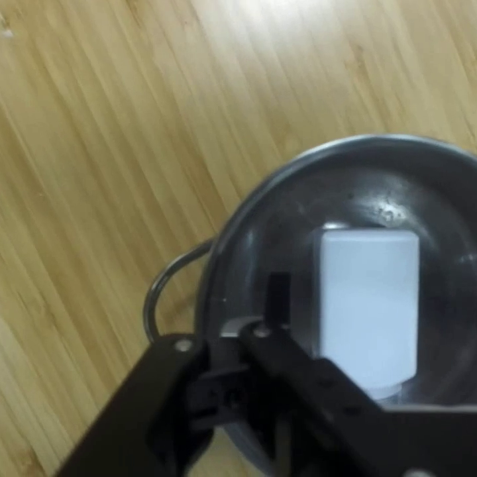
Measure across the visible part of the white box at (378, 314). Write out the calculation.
Real size ≈ 3.3 cm
Opposite edges: (319, 314), (418, 314)
Apparent size = 418 - 319 = 99 px
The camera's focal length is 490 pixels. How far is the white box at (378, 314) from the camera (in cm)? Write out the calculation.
Distance = focal length * real size / apparent size = 490 * 3.3 / 99 = 16.3 cm
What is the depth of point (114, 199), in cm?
19.6
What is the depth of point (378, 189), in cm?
17.9
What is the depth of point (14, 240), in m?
0.195
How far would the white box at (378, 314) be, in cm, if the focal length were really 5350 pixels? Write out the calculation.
Distance = focal length * real size / apparent size = 5350 * 3.3 / 99 = 178.3 cm
